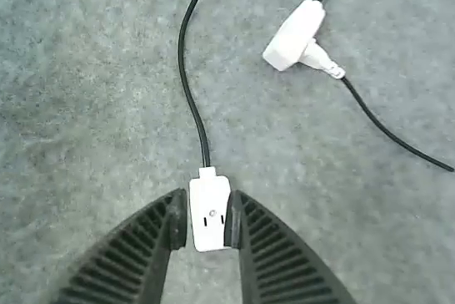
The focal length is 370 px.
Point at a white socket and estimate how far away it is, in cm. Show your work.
Position in the image: (210, 226)
Edge pixels: (210, 167), (210, 250)
Span in pixels = 250 − 167 = 83 px
Real span ≈ 5.7 cm
Depth = focal length × real span ÷ span in pixels = 370 × 5.7 ÷ 83 = 25.4 cm
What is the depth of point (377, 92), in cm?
30.8
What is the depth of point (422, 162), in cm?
31.0
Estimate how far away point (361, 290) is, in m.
0.293
